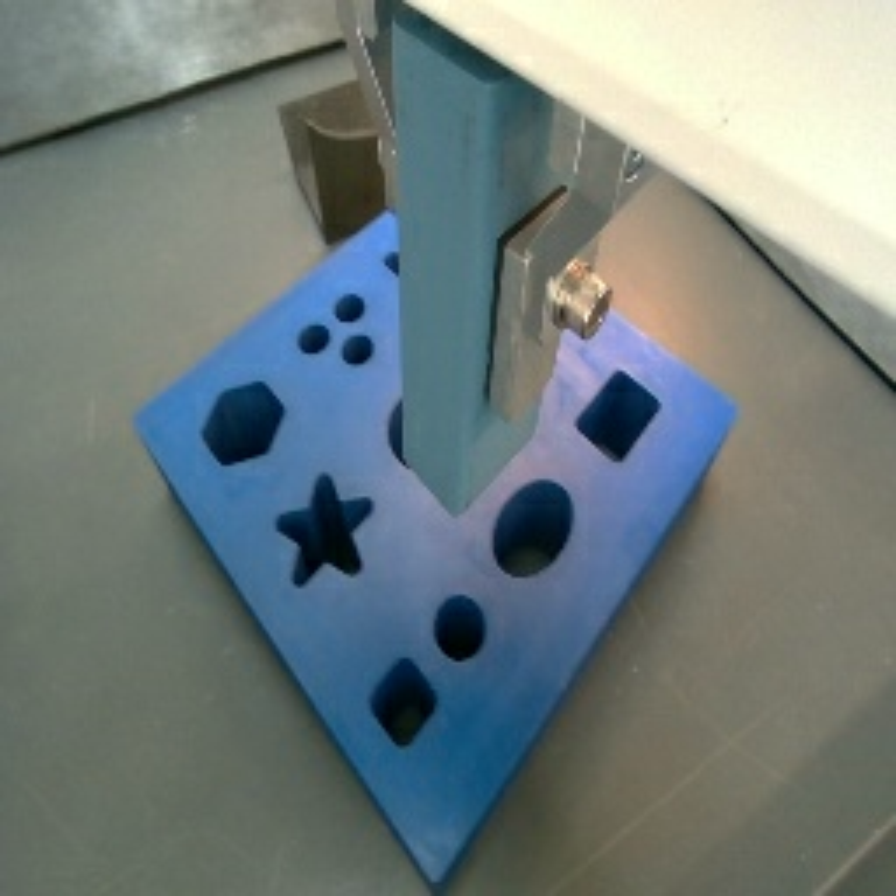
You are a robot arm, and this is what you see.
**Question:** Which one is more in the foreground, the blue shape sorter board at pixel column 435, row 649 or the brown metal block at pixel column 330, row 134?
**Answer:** The blue shape sorter board, I think.

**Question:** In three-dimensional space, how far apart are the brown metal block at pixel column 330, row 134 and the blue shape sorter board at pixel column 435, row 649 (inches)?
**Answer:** It comes to 11.2 inches.

